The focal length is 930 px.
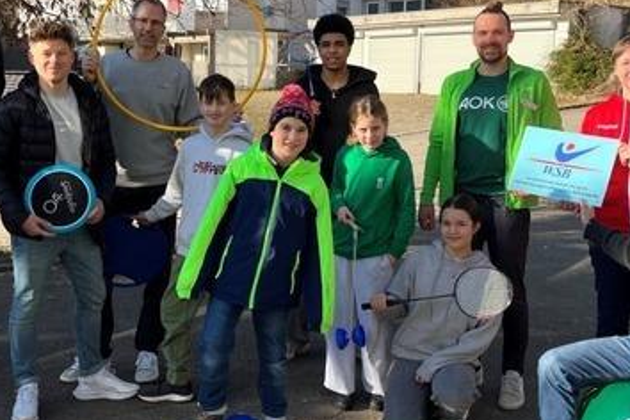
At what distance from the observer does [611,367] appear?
427 cm

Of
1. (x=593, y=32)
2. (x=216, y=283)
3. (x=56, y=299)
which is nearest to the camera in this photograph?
(x=216, y=283)

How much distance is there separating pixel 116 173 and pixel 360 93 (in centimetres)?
156

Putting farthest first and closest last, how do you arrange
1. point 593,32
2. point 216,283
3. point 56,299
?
point 593,32, point 56,299, point 216,283

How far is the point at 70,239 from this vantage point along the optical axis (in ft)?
16.6

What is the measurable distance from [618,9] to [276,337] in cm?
3080

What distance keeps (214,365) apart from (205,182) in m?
1.06

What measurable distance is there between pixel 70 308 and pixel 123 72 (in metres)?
2.55

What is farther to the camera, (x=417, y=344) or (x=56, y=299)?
(x=56, y=299)

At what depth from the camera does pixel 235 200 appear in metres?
4.66

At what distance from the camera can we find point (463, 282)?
4.95 metres

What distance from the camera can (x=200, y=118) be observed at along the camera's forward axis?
220 inches

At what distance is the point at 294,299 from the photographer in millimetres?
4729

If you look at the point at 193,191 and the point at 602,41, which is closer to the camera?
the point at 193,191

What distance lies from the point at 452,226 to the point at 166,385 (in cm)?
193

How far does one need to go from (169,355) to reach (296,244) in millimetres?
1265

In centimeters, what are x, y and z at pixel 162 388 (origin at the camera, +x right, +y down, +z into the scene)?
(-90, 106, 550)

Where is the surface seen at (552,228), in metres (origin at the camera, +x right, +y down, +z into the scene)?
(2.91, 0.23, 11.55)

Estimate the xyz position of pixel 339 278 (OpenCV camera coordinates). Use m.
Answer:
(0.14, 0.39, 5.36)

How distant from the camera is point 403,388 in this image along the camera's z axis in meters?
5.01

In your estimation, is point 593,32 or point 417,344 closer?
point 417,344

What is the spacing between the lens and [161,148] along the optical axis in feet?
18.3

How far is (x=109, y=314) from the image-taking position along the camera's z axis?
19.5 ft
